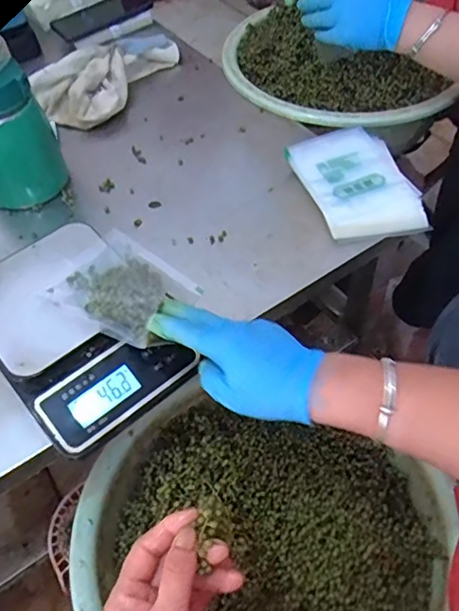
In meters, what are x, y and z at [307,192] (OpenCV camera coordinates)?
(0.091, -0.133, 0.627)

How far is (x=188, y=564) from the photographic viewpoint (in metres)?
0.346

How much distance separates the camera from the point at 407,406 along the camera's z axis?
0.367m

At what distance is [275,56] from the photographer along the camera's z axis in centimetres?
81.1

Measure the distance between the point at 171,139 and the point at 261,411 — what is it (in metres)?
0.458

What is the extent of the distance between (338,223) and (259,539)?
1.104 feet

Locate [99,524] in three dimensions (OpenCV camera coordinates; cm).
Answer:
(-13.1, 22.2, 55.1)

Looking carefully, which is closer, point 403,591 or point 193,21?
point 403,591

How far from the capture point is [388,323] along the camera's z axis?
1.048 meters

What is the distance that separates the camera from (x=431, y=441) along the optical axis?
14.35 inches

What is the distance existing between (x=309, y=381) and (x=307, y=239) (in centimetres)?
24.7

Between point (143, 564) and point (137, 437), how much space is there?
0.248 meters

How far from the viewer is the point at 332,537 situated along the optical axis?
523 millimetres

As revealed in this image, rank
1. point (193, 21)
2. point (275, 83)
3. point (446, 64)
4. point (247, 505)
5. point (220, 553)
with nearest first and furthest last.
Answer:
point (220, 553) → point (247, 505) → point (446, 64) → point (275, 83) → point (193, 21)

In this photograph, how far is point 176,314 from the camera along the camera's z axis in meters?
0.445

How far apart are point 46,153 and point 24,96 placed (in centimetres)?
8.1

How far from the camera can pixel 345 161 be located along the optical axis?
2.109 ft

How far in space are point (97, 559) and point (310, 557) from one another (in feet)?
0.684

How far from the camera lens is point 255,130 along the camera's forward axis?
0.719 metres

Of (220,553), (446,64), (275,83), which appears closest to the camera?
(220,553)

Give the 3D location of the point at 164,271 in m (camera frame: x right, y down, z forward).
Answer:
(-0.061, -0.031, 0.502)

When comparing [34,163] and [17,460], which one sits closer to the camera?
[17,460]

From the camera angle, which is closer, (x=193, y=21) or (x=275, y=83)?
(x=275, y=83)
